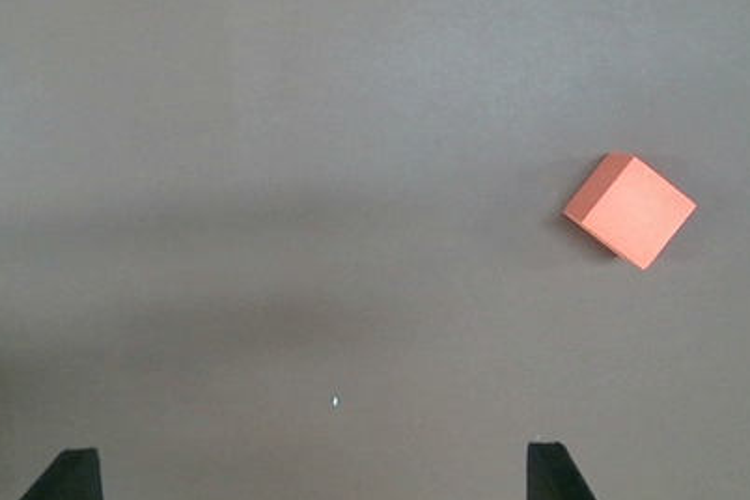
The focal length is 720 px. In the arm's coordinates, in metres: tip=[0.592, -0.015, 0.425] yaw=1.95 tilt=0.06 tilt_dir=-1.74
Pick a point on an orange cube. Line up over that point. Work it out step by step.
Orange cube: at (625, 206)
Going straight down, the gripper lands at: (373, 224)
Offset right in the picture ≈ 0.187 m
Offset up in the picture ≈ 0.020 m
Picture right, in the arm's axes = (cos(yaw), sin(yaw)) = (cos(1.95), sin(1.95)) = (-0.370, 0.929)
Picture up, in the arm's axes = (-sin(yaw), cos(yaw)) = (-0.929, -0.370)
Move = offset right × picture right + offset up × picture up = 0.187 × (-0.370, 0.929) + 0.020 × (-0.929, -0.370) = (-0.088, 0.166) m
New position = tip + move = (0.592, -0.015) + (-0.088, 0.166) = (0.504, 0.151) m
Length of the move = √((-0.088)² + 0.166²) = 0.188 m
Lined up to begin with (within 0.02 m)? 0.188 ≥ 0.02, so no
